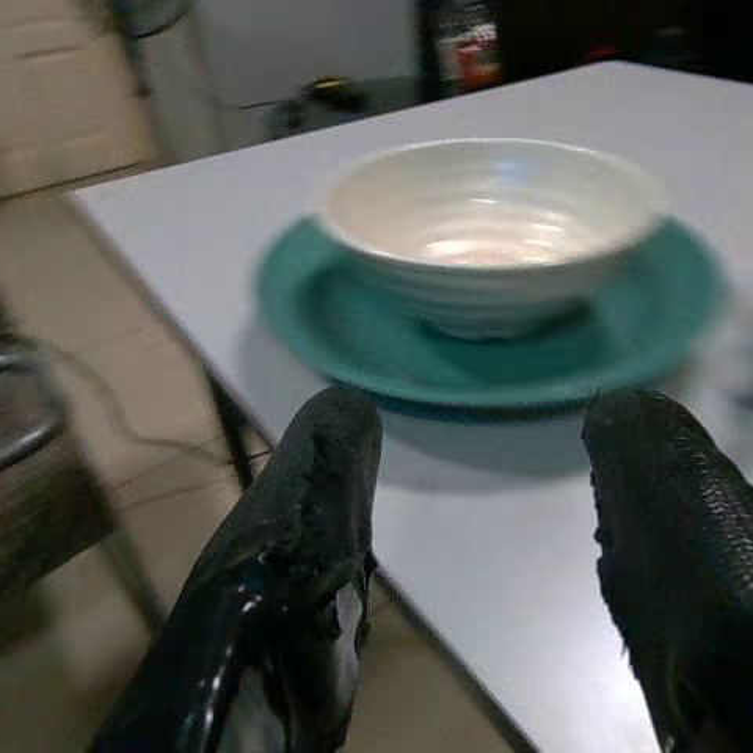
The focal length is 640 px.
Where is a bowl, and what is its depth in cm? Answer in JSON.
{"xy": [490, 234], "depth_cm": 34.3}
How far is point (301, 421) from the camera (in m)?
0.083
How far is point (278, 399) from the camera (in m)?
0.287
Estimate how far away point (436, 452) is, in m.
0.261
